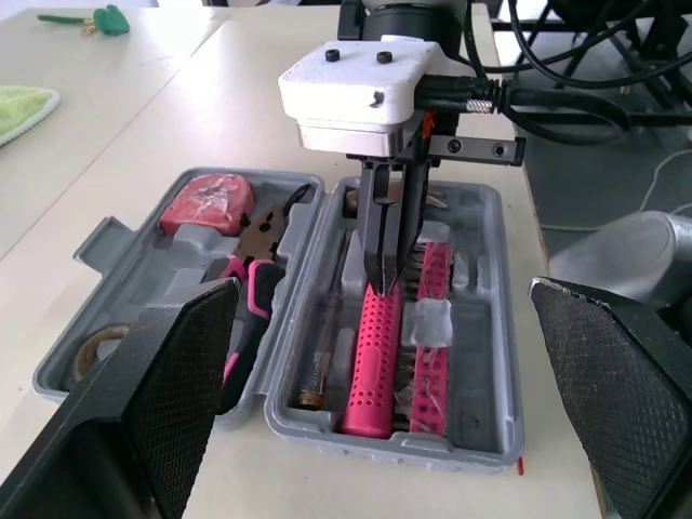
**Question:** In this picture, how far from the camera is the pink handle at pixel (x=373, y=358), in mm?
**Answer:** 221 mm.

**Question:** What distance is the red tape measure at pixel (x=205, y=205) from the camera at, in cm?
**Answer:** 31.1 cm.

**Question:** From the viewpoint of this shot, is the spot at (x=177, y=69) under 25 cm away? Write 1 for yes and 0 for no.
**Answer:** 0

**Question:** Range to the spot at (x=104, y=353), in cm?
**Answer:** 24.4 cm.

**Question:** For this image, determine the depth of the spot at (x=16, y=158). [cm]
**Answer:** 41.3 cm.

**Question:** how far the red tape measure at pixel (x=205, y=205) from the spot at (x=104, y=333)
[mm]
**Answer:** 110 mm.

